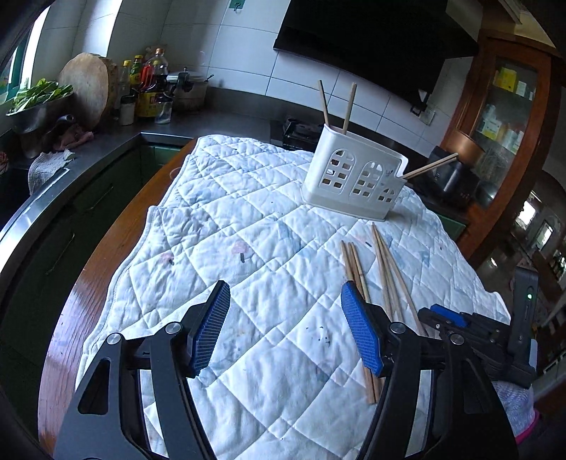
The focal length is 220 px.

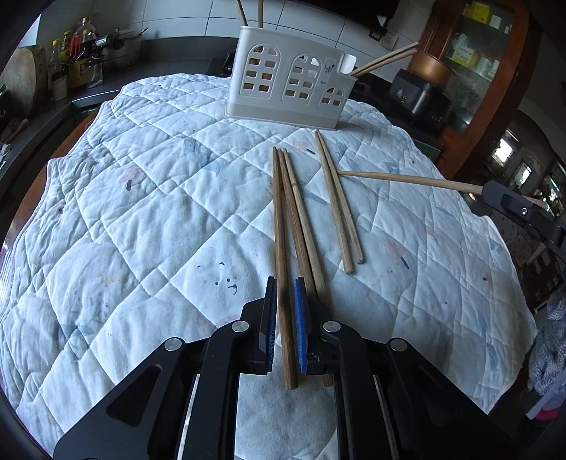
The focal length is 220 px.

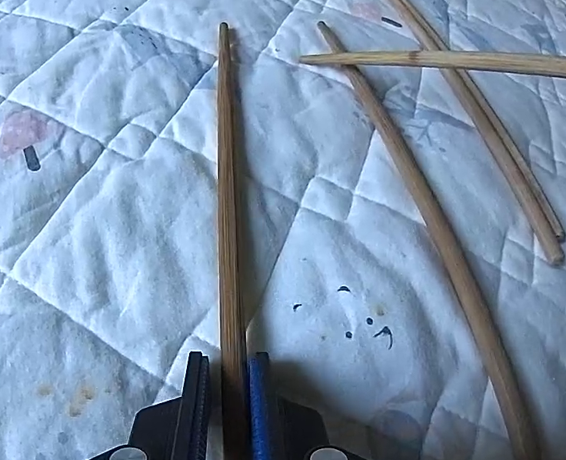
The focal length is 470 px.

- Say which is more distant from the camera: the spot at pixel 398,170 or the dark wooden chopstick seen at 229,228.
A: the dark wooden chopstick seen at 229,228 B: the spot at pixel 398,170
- B
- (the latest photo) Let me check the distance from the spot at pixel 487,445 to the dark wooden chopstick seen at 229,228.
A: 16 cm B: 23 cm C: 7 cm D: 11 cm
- D
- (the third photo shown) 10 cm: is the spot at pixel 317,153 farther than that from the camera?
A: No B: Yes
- B
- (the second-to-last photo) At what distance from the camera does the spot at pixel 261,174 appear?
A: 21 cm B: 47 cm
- A
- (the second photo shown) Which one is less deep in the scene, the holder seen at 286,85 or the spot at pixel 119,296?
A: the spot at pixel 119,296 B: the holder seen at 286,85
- A
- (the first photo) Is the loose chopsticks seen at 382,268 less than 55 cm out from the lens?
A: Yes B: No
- A
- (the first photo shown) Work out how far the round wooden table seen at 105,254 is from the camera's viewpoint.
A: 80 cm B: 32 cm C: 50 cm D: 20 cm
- D
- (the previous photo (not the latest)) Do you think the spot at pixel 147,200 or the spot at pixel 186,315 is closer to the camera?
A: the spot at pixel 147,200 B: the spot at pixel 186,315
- B
